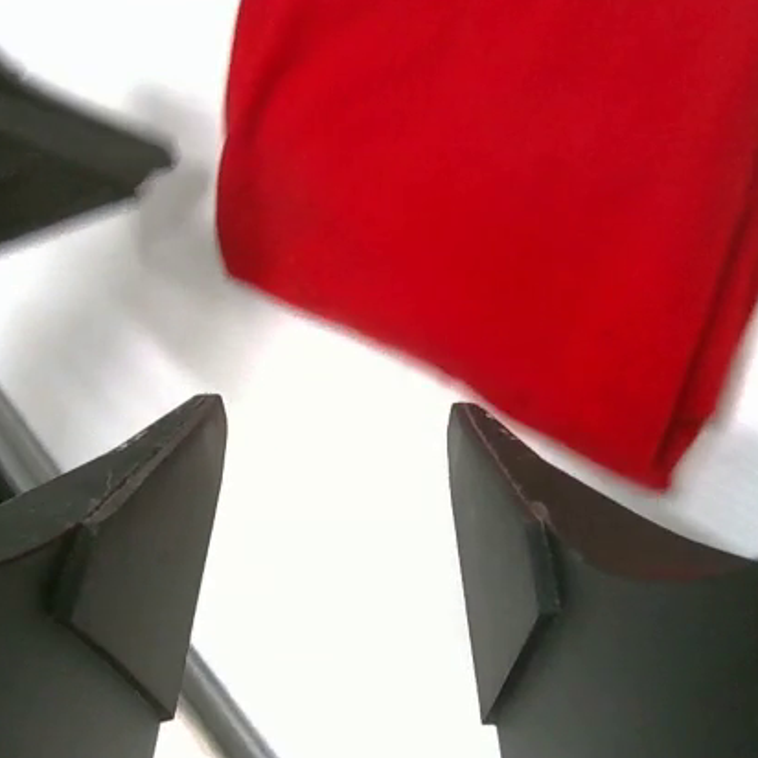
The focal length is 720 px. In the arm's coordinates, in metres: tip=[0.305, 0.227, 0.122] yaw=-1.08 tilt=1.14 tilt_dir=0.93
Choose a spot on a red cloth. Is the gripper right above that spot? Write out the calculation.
Red cloth: at (539, 118)
Where the gripper would land: (570, 412)
Offset right in the image ≈ -0.007 m
Offset up in the image ≈ 0.095 m
Image right, in the arm's axes = (cos(yaw), sin(yaw)) = (cos(-1.08), sin(-1.08)) = (0.471, -0.882)
Image up, in the arm's axes = (-sin(yaw), cos(yaw)) = (0.882, 0.471)
Move = offset right × image right + offset up × image up = -0.007 × (0.471, -0.882) + 0.095 × (0.882, 0.471) = (0.080, 0.051) m
Target = tip + move = (0.305, 0.227) + (0.080, 0.051) = (0.385, 0.278) m
Distance to move = √(0.080² + 0.051²) = 0.095 m
Lined up (within 0.02 m)? 0.095 ≥ 0.02, so no
